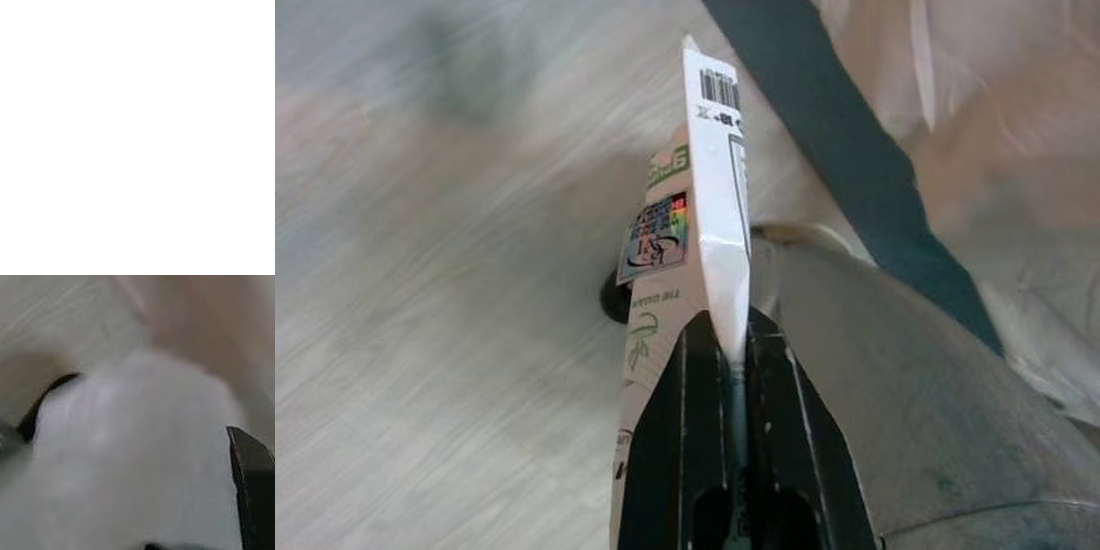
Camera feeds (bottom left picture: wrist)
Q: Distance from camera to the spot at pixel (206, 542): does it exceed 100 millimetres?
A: No
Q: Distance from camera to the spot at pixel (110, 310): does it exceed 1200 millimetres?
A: No
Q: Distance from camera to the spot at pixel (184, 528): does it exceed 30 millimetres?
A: Yes
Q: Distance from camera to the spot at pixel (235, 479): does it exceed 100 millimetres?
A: No
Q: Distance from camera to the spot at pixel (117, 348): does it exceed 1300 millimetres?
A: No
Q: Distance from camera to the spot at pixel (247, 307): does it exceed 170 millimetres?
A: Yes
